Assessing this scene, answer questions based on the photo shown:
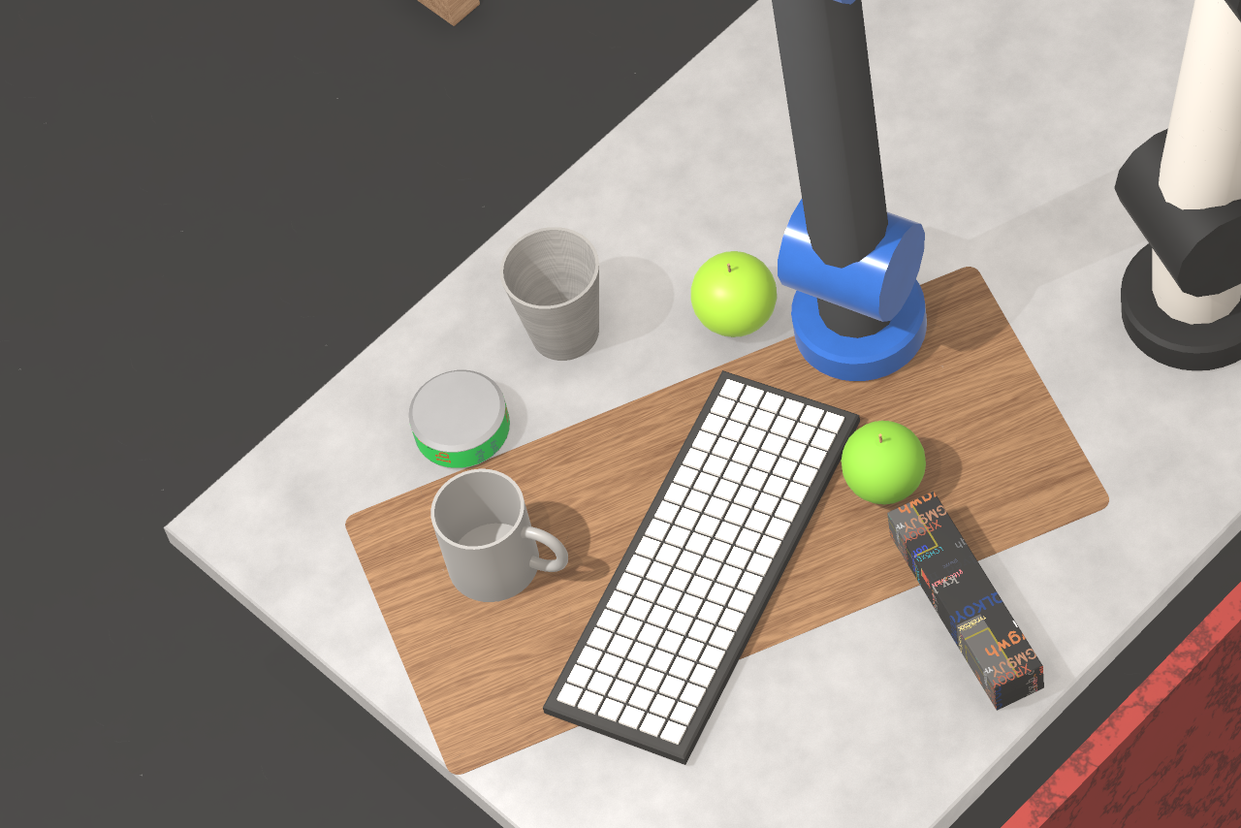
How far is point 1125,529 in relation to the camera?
3006mm

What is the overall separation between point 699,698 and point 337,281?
4.522 feet

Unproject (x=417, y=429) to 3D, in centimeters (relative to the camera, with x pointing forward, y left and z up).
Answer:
(310.9, 17.6, -1.4)

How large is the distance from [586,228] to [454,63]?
1.163m

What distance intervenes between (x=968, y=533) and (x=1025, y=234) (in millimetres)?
313

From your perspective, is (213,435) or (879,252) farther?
(213,435)

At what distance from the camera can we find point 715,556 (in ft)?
9.914

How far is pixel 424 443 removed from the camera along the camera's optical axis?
3.104 m

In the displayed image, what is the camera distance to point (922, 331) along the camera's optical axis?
10.228 feet

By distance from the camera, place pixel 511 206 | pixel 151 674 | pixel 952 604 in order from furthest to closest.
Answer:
pixel 511 206 → pixel 151 674 → pixel 952 604

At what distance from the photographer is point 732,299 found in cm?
310.8

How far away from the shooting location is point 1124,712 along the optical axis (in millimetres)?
2537

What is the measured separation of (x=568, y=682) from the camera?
9.764 ft

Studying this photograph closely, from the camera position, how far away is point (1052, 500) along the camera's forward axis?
3030 millimetres

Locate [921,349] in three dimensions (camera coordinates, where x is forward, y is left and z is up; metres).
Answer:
(3.130, -0.262, 0.056)

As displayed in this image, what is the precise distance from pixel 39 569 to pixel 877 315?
136.1 centimetres

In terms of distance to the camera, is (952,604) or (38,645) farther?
(38,645)
